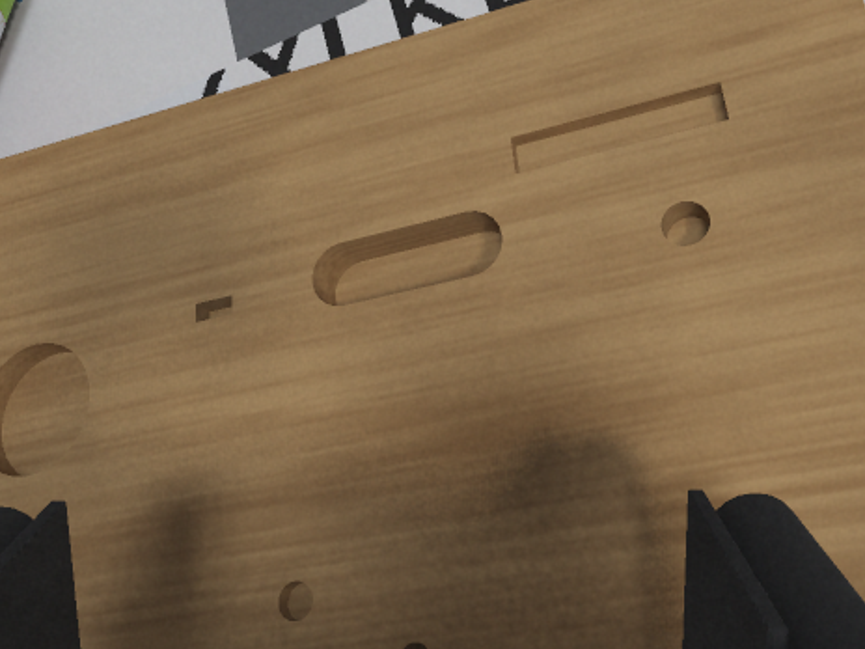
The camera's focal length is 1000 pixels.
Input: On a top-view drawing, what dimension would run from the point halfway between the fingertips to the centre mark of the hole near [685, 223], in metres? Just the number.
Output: 0.074
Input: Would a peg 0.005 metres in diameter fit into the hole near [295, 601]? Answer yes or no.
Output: yes
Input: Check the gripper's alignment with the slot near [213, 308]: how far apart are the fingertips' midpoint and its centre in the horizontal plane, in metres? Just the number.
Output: 0.085
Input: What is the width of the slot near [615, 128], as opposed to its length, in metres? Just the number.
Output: 0.008
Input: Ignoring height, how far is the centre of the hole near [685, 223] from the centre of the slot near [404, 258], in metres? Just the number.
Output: 0.055
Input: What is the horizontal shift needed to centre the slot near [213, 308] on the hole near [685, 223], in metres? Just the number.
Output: 0.098
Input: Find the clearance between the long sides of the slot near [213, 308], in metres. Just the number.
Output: 0.004
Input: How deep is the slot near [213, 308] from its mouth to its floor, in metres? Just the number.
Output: 0.006
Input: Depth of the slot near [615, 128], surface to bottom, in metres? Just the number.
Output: 0.004
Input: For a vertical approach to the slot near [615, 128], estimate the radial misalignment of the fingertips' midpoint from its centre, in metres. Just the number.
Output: 0.090
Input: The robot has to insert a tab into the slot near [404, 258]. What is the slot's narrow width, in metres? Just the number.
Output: 0.014
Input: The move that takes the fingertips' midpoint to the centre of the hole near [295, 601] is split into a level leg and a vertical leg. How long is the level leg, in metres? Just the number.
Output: 0.038
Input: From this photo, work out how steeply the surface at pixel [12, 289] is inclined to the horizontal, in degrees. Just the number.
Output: 0
